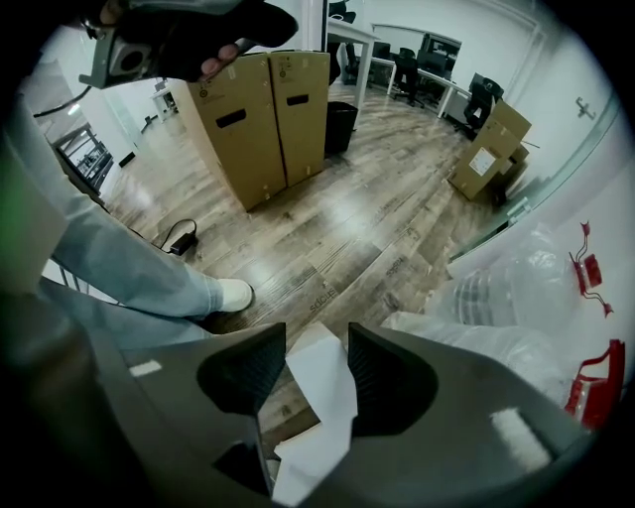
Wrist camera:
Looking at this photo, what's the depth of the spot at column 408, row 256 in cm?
55.3 cm.
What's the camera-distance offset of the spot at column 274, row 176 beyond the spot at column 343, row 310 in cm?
12.1 cm.
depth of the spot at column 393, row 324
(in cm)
41.8 cm.
